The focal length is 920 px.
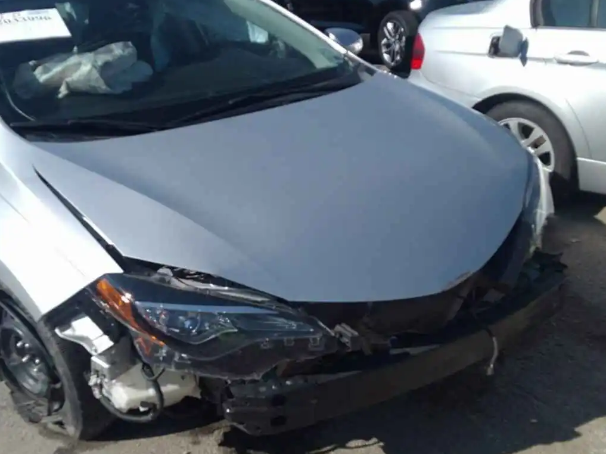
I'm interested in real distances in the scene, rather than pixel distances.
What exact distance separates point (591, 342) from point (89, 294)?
231 centimetres

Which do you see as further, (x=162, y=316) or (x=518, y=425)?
(x=518, y=425)

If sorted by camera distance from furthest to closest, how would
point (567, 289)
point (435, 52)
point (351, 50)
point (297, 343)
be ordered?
1. point (435, 52)
2. point (351, 50)
3. point (567, 289)
4. point (297, 343)

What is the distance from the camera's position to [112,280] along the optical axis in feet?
9.21

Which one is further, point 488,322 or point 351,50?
point 351,50

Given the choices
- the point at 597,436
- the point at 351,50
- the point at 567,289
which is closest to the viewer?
the point at 597,436

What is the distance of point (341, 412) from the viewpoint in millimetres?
2822

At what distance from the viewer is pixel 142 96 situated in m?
3.72

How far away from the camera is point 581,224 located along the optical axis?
5530 mm

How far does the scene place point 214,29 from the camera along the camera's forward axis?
425 centimetres

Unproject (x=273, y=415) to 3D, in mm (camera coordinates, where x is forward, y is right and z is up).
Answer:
(2746, -90, -564)

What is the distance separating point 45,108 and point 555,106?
3.08 metres

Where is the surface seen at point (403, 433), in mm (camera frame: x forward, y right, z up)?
(3463, 373, -774)

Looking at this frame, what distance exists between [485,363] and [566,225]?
265 centimetres

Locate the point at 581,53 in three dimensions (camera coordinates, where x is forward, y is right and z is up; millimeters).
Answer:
(5287, 1566, 979)

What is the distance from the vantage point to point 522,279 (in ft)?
10.8

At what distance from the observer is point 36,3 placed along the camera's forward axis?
3986 mm

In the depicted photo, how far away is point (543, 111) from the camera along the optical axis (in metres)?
5.50

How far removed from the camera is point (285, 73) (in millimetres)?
4075

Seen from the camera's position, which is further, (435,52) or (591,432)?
(435,52)

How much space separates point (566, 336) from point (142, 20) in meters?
2.36

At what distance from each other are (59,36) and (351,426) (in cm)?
201

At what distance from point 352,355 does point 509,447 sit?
888 millimetres
